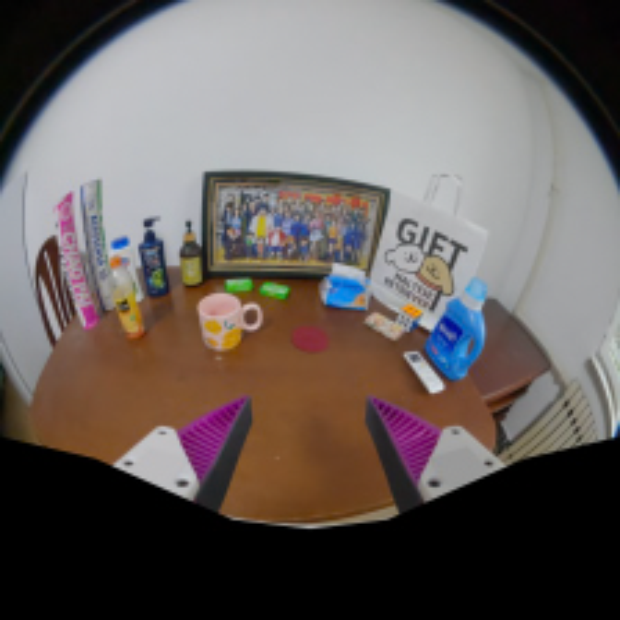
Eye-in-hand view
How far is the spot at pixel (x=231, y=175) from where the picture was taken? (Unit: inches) 24.6
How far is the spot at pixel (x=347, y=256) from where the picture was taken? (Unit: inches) 32.7
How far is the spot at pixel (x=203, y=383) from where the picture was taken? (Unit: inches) 17.2
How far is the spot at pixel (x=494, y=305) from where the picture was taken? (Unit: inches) 40.3
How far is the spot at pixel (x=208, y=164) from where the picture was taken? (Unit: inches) 24.7
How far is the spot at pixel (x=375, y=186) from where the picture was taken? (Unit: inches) 27.9
